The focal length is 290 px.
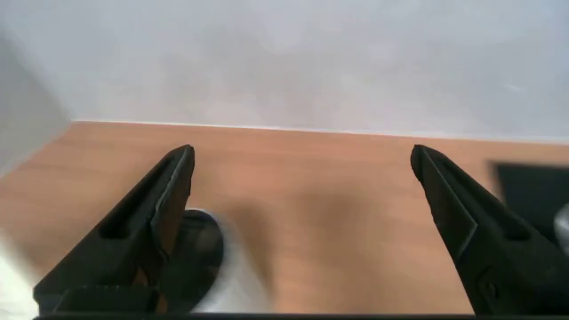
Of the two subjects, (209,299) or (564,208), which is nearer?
(209,299)

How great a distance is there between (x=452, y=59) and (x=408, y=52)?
0.080 metres

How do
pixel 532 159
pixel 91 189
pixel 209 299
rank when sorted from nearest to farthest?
1. pixel 209 299
2. pixel 532 159
3. pixel 91 189

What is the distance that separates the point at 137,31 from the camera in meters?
0.713

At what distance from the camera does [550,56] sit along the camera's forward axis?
0.488 meters

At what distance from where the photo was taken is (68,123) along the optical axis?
104.2 cm

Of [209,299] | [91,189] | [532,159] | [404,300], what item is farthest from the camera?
[91,189]

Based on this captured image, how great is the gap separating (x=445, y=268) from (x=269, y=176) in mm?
383

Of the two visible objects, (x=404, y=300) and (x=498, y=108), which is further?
(x=498, y=108)

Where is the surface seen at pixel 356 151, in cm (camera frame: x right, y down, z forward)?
(17.0, -1.9, 67.6)

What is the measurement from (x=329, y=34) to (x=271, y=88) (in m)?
0.194

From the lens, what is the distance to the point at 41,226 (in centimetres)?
69.9

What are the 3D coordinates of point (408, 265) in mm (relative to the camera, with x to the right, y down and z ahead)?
(200, 168, 459)

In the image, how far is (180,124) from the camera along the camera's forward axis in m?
0.915

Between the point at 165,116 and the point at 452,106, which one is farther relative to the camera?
the point at 165,116

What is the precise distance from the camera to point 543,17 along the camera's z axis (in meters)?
0.454

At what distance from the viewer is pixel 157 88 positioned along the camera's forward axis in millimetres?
828

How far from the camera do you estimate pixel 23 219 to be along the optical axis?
0.734m

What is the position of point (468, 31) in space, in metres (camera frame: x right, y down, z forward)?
(0.321, -0.222, 0.498)

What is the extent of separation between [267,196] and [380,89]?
334 mm

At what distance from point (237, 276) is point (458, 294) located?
12.78 inches

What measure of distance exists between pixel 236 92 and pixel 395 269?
54.3cm

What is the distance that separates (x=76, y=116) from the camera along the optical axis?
1055 millimetres
